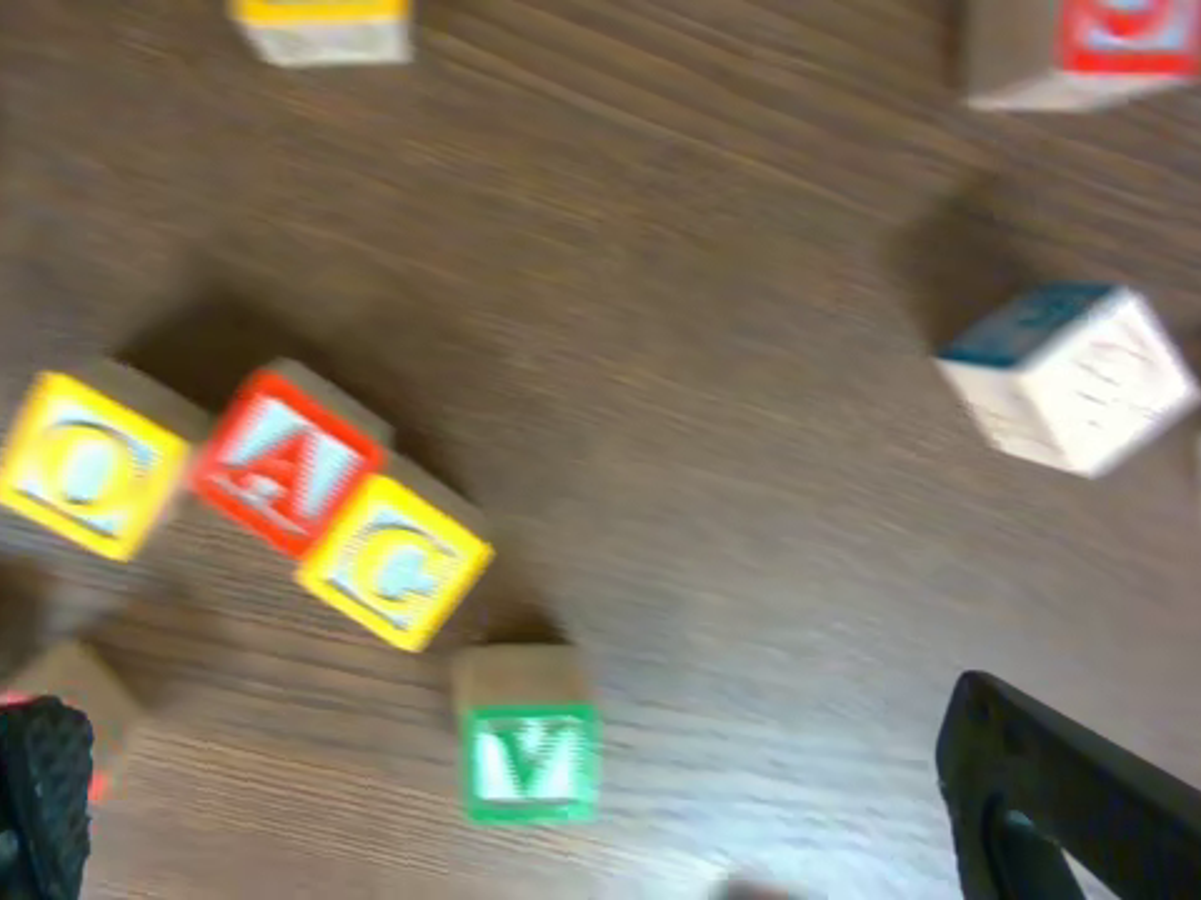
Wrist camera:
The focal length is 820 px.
Q: Range to the plain cube at pixel (1069, 376) in centimeters? Round it.
A: 17
Q: Ignore everything else; how wide is the green-topped wooden cube at pixel (524, 698) in centimeters? Round it.
A: 3
Q: What's the z-distance of the green-topped wooden cube at pixel (524, 698) from the camera in centimeters? Round it.
A: 18
Q: Between the plain cube at pixel (1069, 376) and the green-topped wooden cube at pixel (524, 698), how far is it in centimeters? Round it.
A: 14
